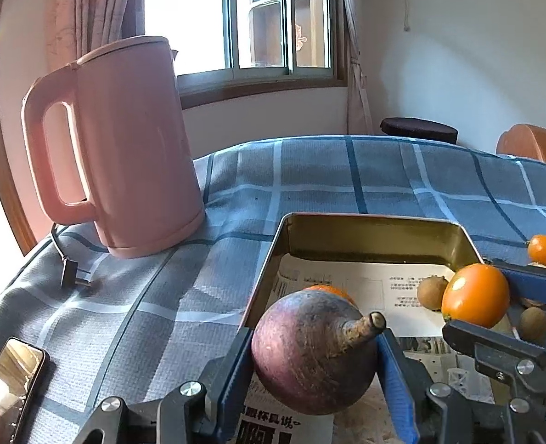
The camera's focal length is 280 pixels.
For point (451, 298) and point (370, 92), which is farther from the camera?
point (370, 92)

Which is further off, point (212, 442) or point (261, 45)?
point (261, 45)

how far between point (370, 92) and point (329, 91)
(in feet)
2.1 feet

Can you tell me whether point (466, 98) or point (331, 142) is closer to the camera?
point (331, 142)

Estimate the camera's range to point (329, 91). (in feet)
6.6 feet

